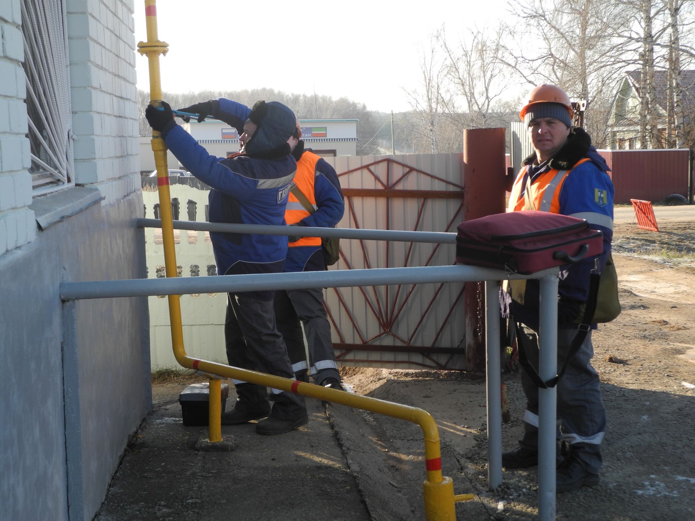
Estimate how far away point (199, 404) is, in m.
3.582
